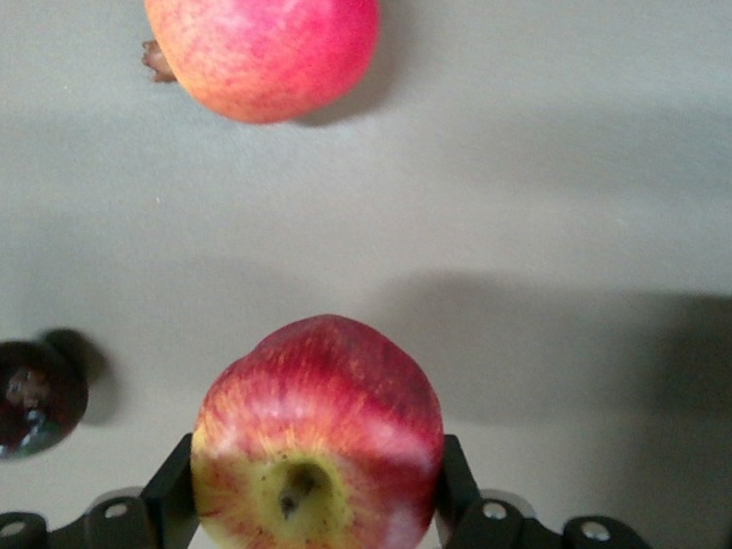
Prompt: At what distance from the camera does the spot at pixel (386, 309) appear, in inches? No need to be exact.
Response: Its depth is about 10 inches.

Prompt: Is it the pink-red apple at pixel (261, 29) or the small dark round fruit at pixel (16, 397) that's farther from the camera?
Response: The small dark round fruit sits farther back.

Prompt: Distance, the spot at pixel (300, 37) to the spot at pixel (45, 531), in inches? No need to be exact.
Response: 6 inches or so.

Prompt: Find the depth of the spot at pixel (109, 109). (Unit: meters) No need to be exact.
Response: 0.24 meters or so.

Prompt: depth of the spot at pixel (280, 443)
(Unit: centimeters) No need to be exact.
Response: Roughly 12 centimeters from the viewpoint.

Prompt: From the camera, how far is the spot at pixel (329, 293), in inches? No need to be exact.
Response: The depth is 10 inches.

